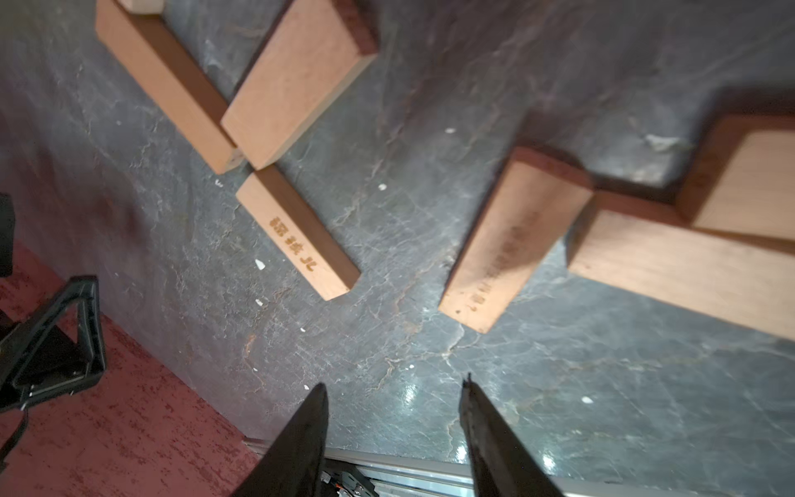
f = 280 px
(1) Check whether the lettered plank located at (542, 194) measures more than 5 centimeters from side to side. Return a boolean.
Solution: false
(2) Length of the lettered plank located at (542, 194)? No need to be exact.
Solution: around 8 centimeters
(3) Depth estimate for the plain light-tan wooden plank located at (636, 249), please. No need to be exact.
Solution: Approximately 9 centimeters.
